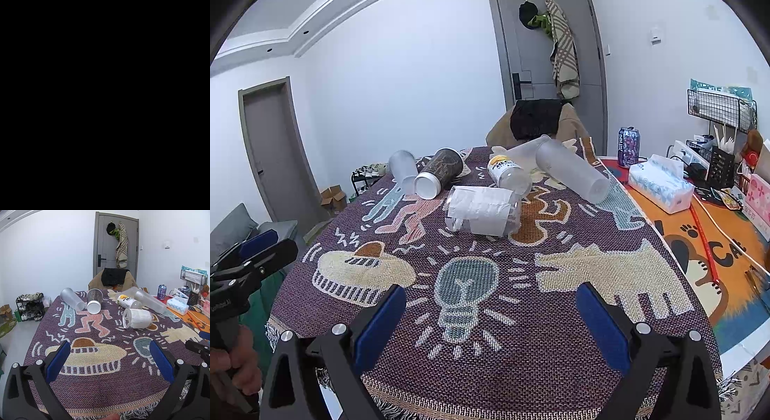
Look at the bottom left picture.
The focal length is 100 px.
The estimated depth of the long frosted cup at (150, 303) from the camera is 19 inches.
The camera sees the spot at pixel (118, 391) at a depth of 6 inches.
The camera is separated from the spot at pixel (54, 261) by 58 inches.
Checking the spot at pixel (117, 238) against the yellow-and-white label at (128, 302), the one with less depth is the yellow-and-white label at (128, 302).
